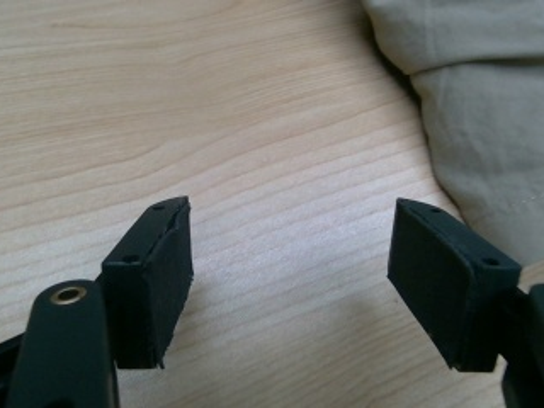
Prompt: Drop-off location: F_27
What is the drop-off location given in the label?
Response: The drop-off location is F_27.

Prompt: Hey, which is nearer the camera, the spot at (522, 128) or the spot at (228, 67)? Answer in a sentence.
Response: The closer one is the spot at (522, 128).

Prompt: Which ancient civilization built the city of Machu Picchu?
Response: Machu Picchu was built by the Inca civilization.

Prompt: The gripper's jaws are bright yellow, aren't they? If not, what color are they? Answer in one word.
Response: Black

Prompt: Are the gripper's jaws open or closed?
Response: Open, with a wide gap

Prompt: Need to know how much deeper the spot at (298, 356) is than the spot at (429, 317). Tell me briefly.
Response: 0.9 inches behind.

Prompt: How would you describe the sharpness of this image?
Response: Somewhat soft and slightly grainy

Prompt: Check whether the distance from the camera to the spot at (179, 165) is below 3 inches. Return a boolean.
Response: false

